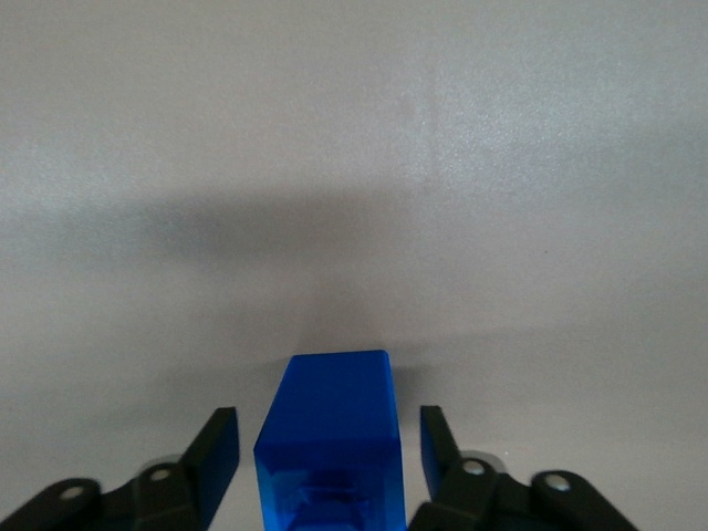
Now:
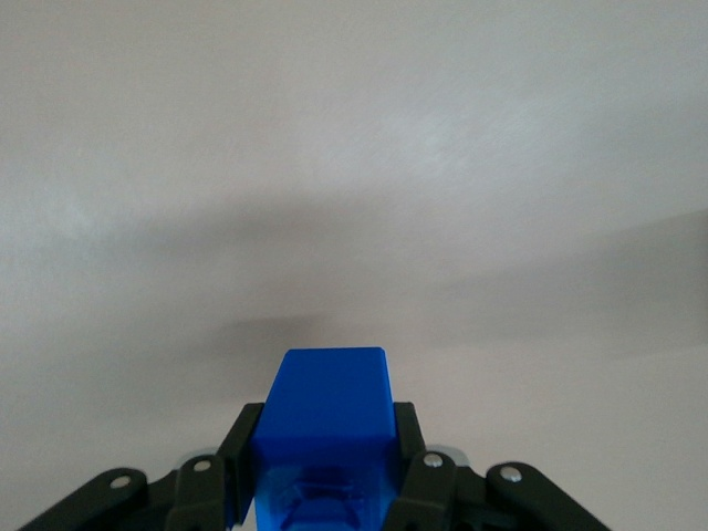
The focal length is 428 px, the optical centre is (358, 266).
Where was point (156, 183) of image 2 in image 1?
[165, 39]
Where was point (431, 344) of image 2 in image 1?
[580, 340]
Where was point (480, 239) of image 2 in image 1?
[683, 175]
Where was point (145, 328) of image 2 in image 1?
[129, 281]
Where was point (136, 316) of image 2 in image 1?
[117, 262]
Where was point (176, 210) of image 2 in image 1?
[194, 89]
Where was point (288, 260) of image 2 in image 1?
[369, 186]
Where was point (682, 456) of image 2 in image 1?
out of view
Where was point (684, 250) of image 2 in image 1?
out of view
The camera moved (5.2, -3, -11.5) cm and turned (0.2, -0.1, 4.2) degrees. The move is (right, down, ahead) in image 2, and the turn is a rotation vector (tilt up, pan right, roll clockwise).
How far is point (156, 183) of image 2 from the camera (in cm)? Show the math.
In image 1: (165, 39)
Lens distortion: small
With the camera's turn undone = (165, 39) rotated by (-0.2, 0.1, -4.2) degrees = (150, 56)
Parallax in y = 56 - 183 = -127 px
Pixels from centre = 56 - 266 = -210 px
Depth = (focal length * move down - pixels from centre * move ahead) / parallax = (428 * (-3) - (-210) * (-11.5)) / (-127) = (-1284 - 2415) / (-127) = -3699 / (-127) = 29.1 cm
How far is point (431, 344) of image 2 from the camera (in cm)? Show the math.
In image 1: (580, 340)
Lens distortion: small
With the camera's turn undone = (580, 340) rotated by (-0.2, 0.1, -4.2) degrees = (586, 325)
Parallax in x = 586 - 431 = 155 px
Pixels from centre = 586 - 358 = 228 px
Depth = (focal length * move right - pixels from centre * move ahead) / parallax = (428 * 5.2 - 228 * (-11.5)) / 155 = (2225.6 - (-2622)) / 155 = 4847.6 / 155 = 31.3 cm
